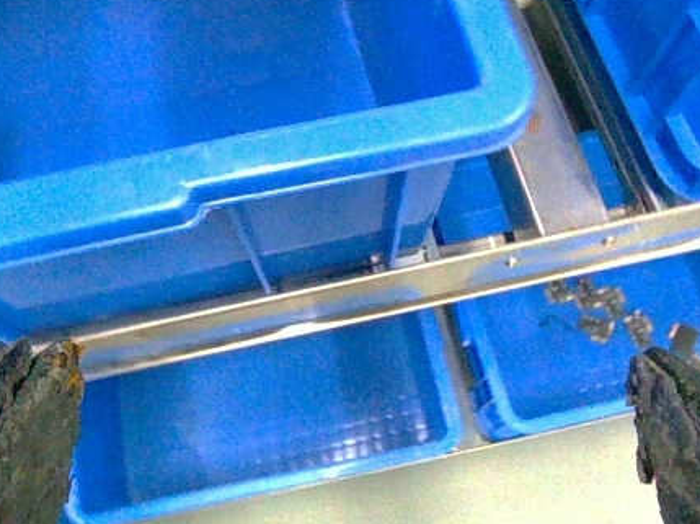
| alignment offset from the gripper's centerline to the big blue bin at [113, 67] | 14 centimeters left, 6 centimeters down. |
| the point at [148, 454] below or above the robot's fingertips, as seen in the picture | Below. |
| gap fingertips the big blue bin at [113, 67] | 39 centimeters. |
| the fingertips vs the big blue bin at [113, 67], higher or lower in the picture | Lower. |
